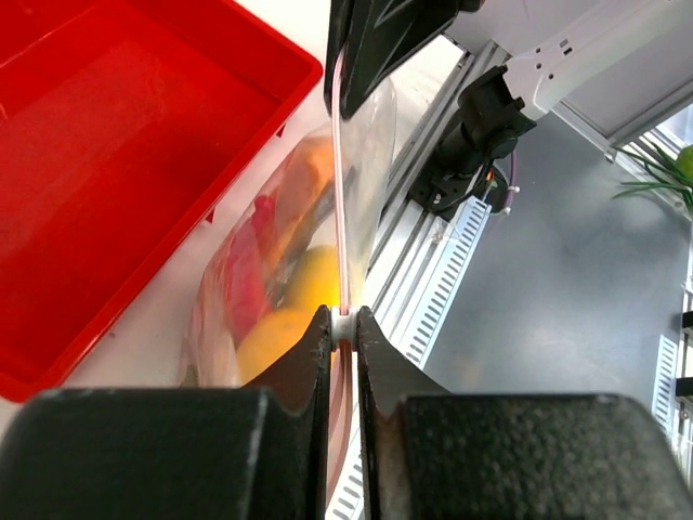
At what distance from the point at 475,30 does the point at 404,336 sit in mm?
593

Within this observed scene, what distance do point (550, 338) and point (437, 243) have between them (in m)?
0.20

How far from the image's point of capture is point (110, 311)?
12.89 inches

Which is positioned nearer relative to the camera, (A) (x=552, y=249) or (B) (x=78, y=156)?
(B) (x=78, y=156)

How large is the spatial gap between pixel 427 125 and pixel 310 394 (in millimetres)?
614

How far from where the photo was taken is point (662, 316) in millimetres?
671

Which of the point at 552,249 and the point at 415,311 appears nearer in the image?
the point at 415,311

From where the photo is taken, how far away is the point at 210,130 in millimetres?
491

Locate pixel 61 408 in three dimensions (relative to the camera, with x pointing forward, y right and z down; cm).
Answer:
(3.3, -2.3, 1.2)

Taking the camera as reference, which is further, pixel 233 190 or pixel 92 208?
pixel 233 190

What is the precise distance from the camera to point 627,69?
2.263 feet

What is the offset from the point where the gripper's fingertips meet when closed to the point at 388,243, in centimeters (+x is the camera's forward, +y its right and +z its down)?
(38.1, 4.9, -4.3)

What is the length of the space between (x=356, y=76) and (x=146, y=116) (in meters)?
0.38

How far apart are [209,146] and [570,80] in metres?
0.40

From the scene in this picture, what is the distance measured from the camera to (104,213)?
0.41 meters

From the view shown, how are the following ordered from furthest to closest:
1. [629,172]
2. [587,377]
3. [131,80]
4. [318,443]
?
[629,172], [587,377], [131,80], [318,443]

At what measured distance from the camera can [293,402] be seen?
0.07 metres

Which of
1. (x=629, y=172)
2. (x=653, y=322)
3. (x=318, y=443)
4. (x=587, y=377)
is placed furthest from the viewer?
(x=629, y=172)

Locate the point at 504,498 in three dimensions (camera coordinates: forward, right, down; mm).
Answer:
(29, 11, 16)

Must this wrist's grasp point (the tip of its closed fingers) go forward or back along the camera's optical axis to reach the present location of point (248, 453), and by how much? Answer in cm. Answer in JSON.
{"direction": "back", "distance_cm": 11.3}

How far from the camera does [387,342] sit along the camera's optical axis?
0.11m

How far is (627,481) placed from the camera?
3.0 cm

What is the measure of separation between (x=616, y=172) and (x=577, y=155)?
9.2 cm

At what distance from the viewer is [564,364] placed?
565 mm

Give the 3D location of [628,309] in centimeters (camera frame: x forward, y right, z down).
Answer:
(64.8, 43.1, 7.1)

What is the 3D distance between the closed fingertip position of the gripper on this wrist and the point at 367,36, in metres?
0.11

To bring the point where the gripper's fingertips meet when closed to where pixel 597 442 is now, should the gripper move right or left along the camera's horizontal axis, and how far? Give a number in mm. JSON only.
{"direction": "right", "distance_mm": 20}
